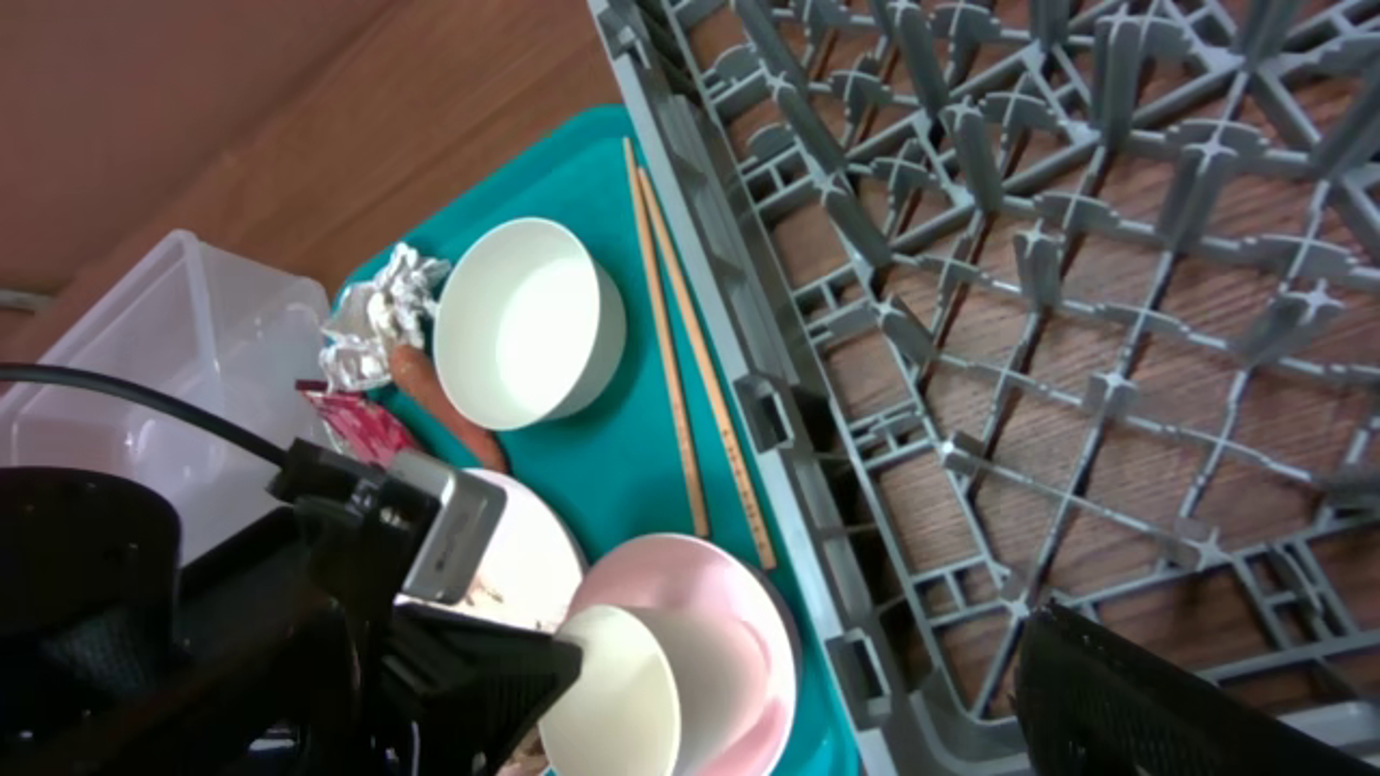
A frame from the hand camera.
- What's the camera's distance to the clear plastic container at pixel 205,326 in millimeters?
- Approximately 442 mm.
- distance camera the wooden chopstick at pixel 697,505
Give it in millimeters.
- Approximately 363 mm.
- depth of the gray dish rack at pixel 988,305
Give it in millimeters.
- Approximately 310 mm.
